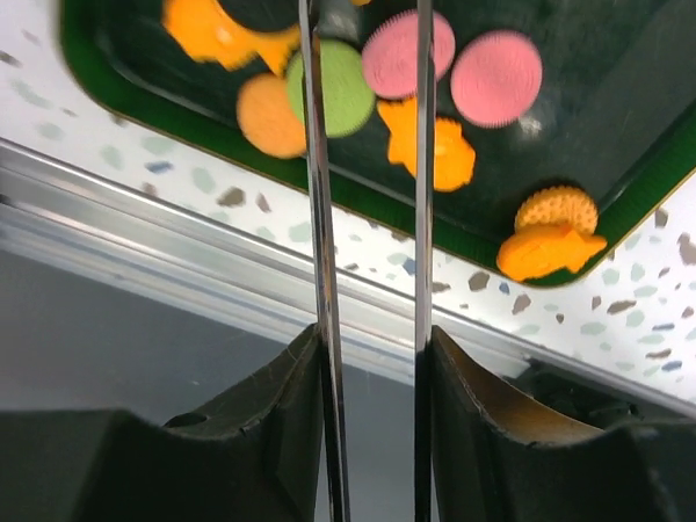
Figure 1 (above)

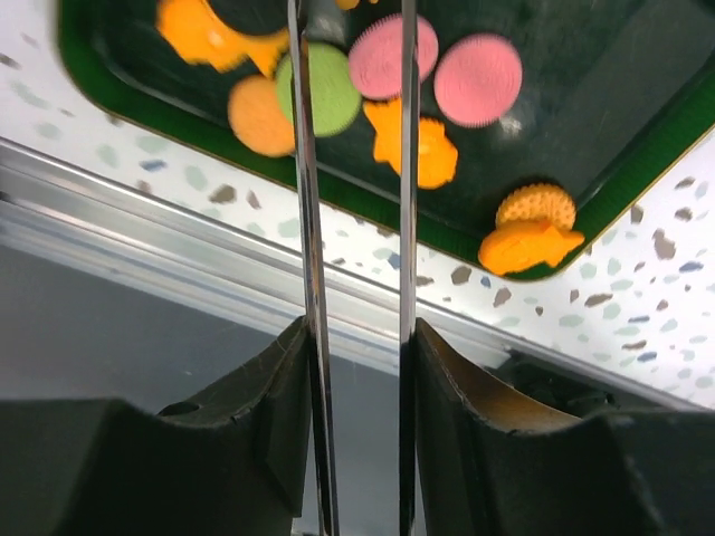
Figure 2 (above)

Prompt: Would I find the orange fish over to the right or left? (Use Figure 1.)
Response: right

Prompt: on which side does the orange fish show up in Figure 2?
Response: right

